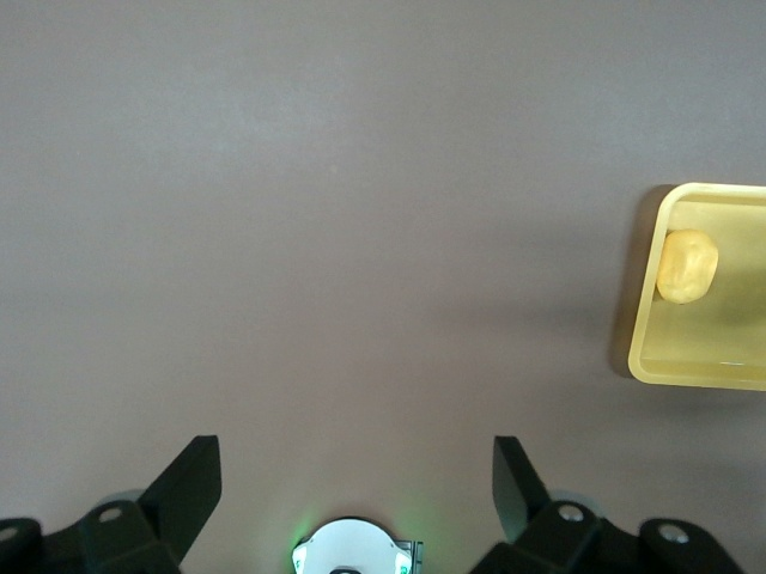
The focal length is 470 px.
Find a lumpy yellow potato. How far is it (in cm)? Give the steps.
Pixel: (689, 251)
Endpoints: (680, 302), (695, 229)
Span in the image = √((695 - 680)² + (302 - 229)²) = 75 px
True span ≈ 8.8 cm
Distance = focal length · true span / span in the image = 470 · 8.8 / 75 = 55.1 cm
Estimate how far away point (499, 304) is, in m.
0.611
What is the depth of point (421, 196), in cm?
58.2
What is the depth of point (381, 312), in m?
0.623
